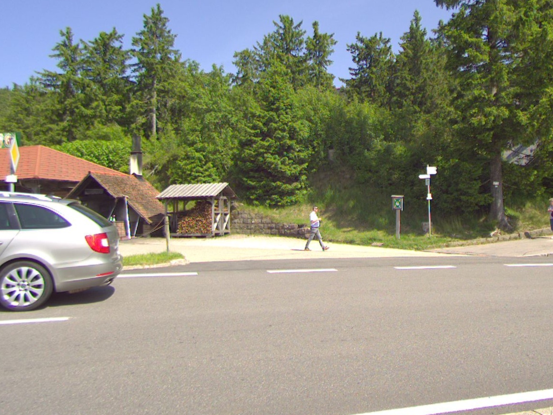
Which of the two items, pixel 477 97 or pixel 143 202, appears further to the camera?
pixel 143 202

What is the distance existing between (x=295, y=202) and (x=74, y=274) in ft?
70.7

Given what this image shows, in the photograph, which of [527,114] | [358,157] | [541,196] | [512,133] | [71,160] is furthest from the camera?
[71,160]

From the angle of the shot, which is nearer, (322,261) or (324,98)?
(322,261)

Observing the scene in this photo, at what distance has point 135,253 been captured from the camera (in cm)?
667

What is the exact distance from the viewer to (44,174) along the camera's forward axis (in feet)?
88.1

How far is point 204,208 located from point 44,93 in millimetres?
48104

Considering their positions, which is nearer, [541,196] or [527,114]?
[527,114]

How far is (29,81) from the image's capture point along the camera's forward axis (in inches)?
2935

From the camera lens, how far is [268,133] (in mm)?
29183

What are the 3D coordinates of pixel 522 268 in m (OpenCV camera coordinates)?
(5.34, 1.28, 9.92)

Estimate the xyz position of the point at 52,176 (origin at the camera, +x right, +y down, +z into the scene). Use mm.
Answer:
(-12304, -1667, 27107)

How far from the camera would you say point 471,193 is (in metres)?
21.0

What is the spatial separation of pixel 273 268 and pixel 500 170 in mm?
15968

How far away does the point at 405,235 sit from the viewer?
20731 mm

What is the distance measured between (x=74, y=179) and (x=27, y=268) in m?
24.3

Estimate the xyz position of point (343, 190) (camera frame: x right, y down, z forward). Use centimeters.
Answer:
(389, -95, 2696)

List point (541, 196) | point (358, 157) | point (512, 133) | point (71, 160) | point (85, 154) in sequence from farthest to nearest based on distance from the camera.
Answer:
point (85, 154) → point (71, 160) → point (358, 157) → point (541, 196) → point (512, 133)

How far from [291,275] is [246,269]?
1.16 metres

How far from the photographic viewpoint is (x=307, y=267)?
32.5 ft

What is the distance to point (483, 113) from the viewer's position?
1922 cm

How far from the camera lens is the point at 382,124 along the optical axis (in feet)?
104

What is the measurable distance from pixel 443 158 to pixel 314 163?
876 cm
